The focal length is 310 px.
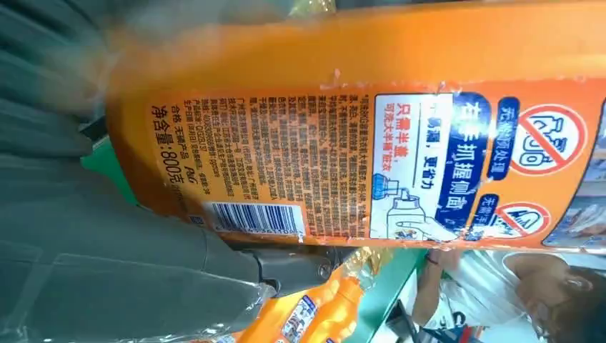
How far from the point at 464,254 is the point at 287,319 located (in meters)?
0.905

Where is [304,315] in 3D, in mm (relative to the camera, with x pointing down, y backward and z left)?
(166, -359, -1)

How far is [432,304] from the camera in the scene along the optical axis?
1015mm

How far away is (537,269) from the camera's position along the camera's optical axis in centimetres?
89.8

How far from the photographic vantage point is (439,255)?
98.8 cm

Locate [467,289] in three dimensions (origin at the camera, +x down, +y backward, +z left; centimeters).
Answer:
(39.0, -103.3, -55.5)

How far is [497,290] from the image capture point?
3.210 ft

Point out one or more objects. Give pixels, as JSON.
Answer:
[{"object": "bottle", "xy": [358, 143]}]

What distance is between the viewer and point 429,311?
1022 millimetres

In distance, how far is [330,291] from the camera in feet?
1.285

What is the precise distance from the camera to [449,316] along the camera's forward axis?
1.042 m

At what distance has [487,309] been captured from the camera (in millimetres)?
998
